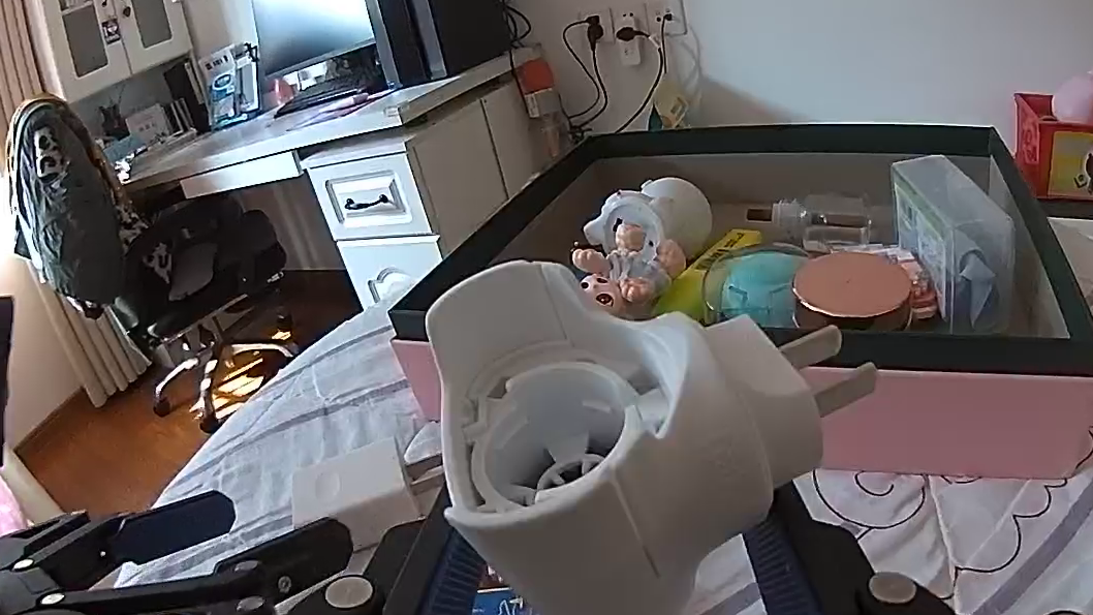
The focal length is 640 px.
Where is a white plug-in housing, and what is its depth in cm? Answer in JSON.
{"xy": [588, 496], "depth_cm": 7.6}
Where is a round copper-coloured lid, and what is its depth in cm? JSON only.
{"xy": [846, 286], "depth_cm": 22.0}
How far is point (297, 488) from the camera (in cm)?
23.5
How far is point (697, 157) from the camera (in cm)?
41.9
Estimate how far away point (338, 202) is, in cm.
121.5
